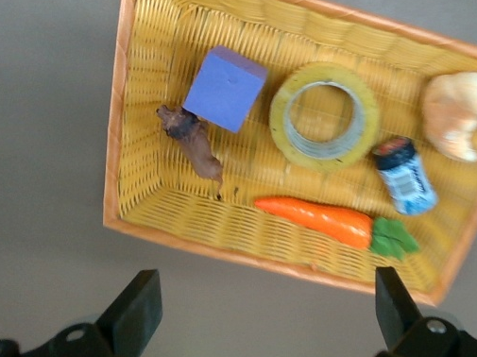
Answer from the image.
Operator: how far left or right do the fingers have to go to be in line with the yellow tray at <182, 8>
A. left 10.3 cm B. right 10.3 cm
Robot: A
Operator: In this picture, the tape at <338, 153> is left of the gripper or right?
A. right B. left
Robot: A
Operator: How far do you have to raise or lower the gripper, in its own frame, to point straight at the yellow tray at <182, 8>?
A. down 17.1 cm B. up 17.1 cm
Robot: B
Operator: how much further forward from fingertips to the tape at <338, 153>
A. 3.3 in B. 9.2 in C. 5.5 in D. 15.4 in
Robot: B
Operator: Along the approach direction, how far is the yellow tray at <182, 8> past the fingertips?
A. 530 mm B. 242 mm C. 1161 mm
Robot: B
